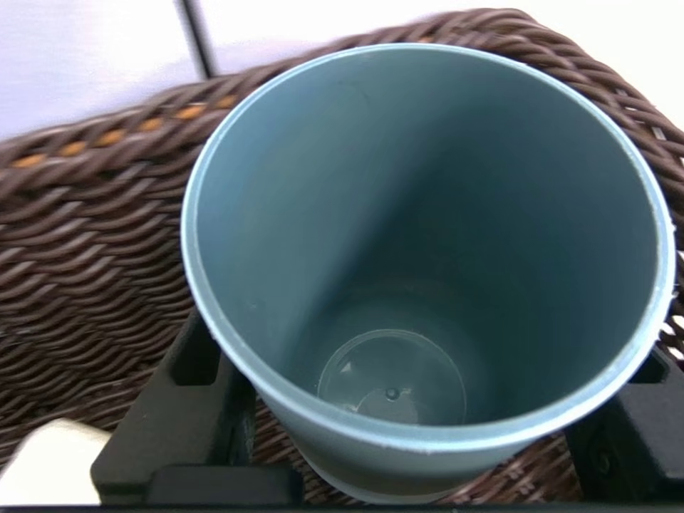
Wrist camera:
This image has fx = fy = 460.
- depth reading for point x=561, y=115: 8.0cm
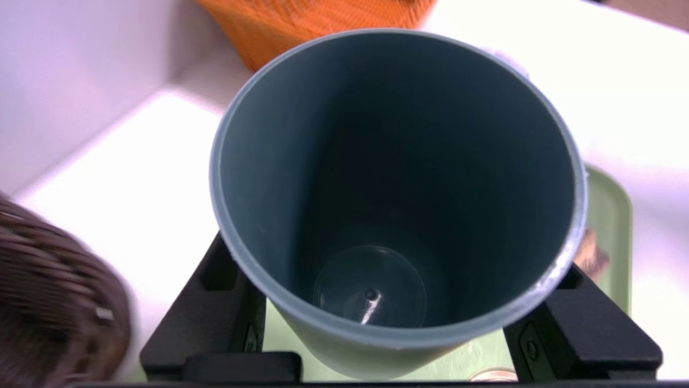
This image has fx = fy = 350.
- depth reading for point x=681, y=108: 42.1cm
